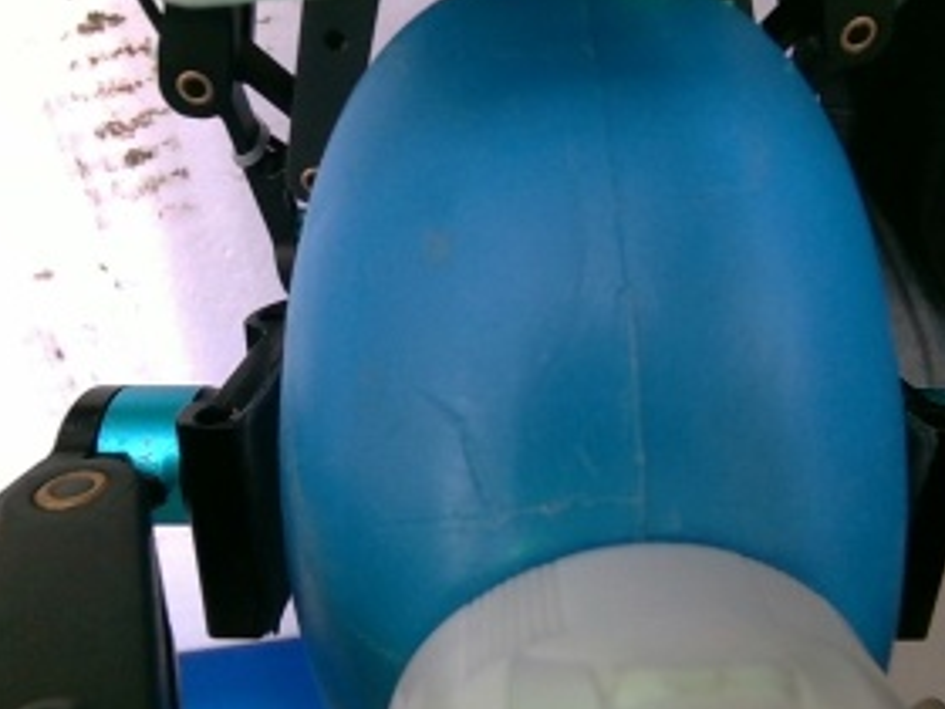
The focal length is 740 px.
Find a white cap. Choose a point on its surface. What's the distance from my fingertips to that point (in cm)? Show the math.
Where the fingertips would meet: at (542, 379), depth ≈ 11.4 cm
White cap: at (646, 639), depth ≈ 5.2 cm
Ahead = object depth - fingertip depth = 5.2 - 11.4 = -6.2 cm
Right of the fingertips ≈ 0.2 cm
Down from the fingertips ≈ 1.5 cm
Distance = √(ahead² + right² + down²) = √((-6.2)² + 0.2² + 1.5²) = 6.4 cm
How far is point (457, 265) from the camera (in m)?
0.066
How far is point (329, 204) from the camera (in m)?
0.074
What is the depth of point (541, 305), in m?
0.065
